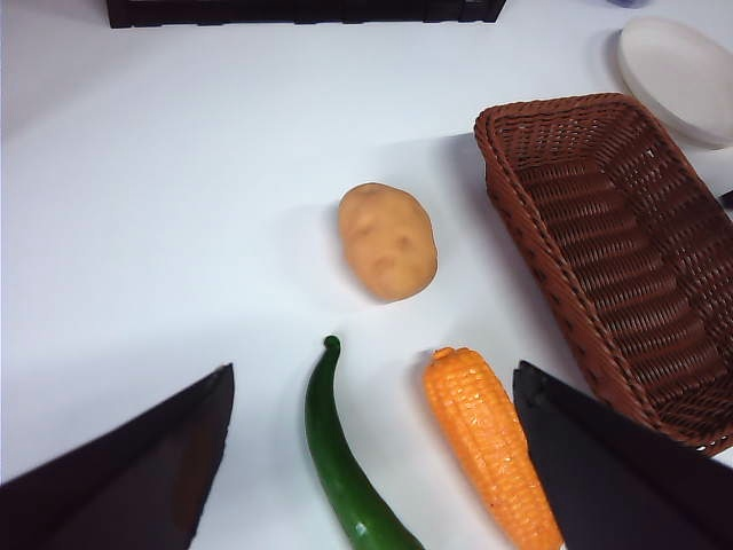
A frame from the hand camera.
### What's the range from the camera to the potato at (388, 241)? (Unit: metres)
The potato at (388, 241) has a depth from the camera of 0.346 metres.

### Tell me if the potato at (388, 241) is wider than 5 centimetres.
Yes

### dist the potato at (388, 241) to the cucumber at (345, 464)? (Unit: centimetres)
Straight-line distance, the potato at (388, 241) to the cucumber at (345, 464): 14.2 centimetres.

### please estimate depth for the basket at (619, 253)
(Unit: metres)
Measured from the camera, the basket at (619, 253) is 0.449 metres away.

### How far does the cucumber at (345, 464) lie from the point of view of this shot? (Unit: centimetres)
The estimated depth of the cucumber at (345, 464) from the camera is 28.9 centimetres.

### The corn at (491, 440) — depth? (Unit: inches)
The z-distance from the camera to the corn at (491, 440) is 11.9 inches.

